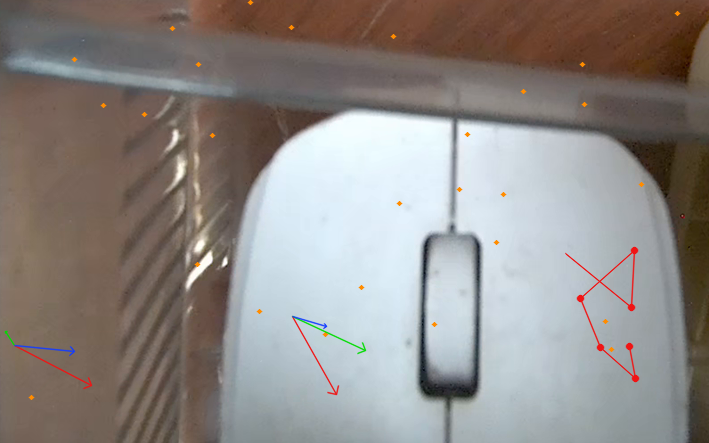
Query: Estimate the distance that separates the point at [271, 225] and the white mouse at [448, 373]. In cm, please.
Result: 2.8
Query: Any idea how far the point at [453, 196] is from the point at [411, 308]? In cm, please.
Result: 1.4
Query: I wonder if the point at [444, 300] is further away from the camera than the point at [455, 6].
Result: No
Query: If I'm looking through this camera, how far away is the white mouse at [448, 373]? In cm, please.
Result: 7.5
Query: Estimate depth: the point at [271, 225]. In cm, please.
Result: 7.9
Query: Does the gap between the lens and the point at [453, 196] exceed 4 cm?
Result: Yes
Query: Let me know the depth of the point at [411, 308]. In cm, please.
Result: 7.5
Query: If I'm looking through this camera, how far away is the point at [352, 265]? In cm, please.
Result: 7.6
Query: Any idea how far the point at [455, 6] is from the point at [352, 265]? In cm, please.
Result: 6.2
